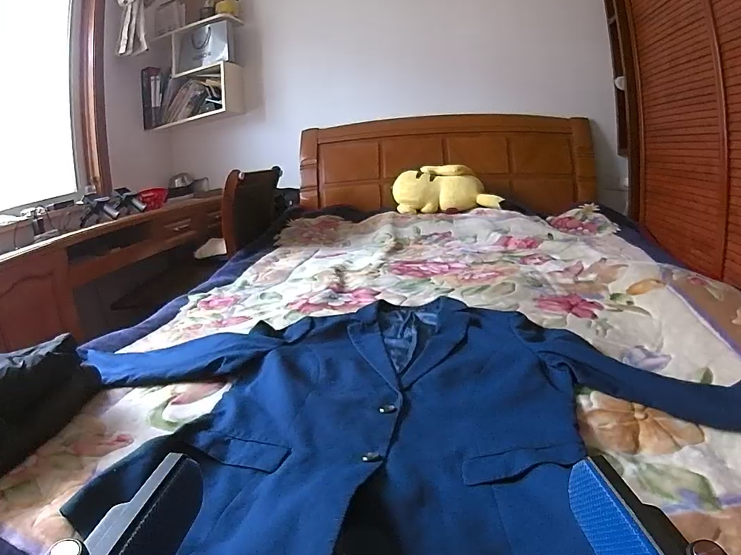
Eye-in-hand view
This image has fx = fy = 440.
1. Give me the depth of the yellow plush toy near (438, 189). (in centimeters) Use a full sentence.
From the viewpoint of this photo, the yellow plush toy near (438, 189) is 172 cm away.
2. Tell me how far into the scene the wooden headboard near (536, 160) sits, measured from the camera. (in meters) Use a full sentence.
The wooden headboard near (536, 160) sits 1.82 m from the camera.
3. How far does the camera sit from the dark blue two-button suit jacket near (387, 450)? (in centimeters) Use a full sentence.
The estimated depth of the dark blue two-button suit jacket near (387, 450) from the camera is 44 cm.
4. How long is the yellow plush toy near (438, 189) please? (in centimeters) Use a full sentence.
The estimate for the length of the yellow plush toy near (438, 189) is 38 cm.
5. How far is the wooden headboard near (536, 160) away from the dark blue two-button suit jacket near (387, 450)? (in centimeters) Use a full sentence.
The wooden headboard near (536, 160) and the dark blue two-button suit jacket near (387, 450) sit about 181 cm from each other.
